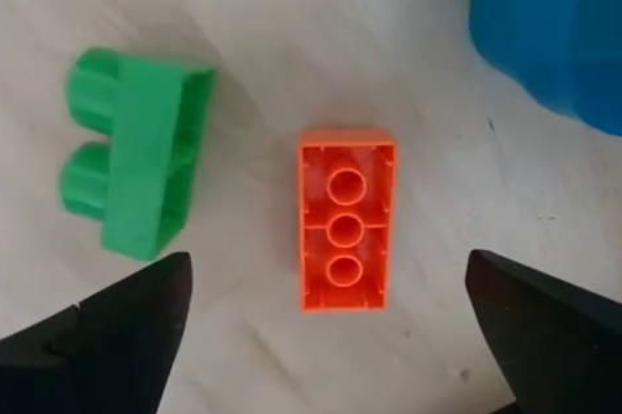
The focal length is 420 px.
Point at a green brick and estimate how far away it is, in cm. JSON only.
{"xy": [135, 153], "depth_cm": 13.0}
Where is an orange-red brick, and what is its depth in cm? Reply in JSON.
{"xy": [345, 223], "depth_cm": 15.3}
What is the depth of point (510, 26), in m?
0.107
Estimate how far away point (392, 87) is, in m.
0.155
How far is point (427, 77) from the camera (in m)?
0.154
